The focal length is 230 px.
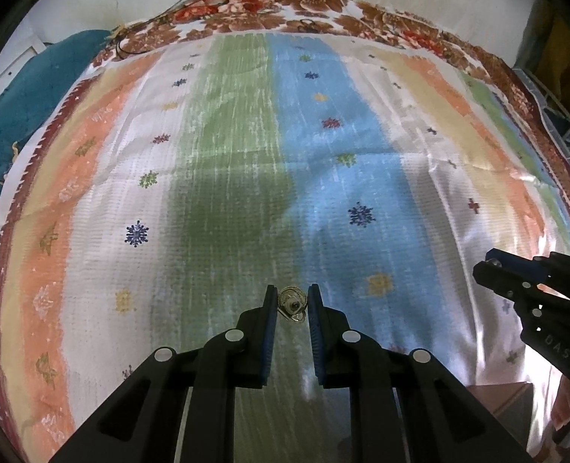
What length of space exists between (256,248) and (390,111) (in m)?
0.244

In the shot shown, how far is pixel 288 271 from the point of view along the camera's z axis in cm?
16.1

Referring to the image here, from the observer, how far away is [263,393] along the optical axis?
0.389 feet

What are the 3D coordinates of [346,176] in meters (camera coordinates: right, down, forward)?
(0.054, -0.049, 0.197)

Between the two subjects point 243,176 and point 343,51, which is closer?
point 243,176

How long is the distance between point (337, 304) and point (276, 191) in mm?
101

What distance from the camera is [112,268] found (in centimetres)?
14.6

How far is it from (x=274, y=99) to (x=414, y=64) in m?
0.402

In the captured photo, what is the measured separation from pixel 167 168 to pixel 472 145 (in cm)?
39.5

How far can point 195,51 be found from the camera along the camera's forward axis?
0.315 m

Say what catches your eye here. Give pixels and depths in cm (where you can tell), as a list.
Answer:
- gold ring (293, 303)
- cloth (232, 177): 19.3 cm

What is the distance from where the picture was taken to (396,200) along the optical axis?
189mm

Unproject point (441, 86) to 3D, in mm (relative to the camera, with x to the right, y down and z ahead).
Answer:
(329, -313, 335)

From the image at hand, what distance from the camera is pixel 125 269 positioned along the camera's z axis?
5.79 inches

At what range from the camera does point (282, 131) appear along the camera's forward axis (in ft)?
0.722

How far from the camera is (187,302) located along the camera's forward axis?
0.469 ft

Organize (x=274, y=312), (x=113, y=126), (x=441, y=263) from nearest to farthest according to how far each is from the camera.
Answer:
(x=274, y=312) < (x=441, y=263) < (x=113, y=126)

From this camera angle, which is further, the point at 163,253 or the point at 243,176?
the point at 243,176
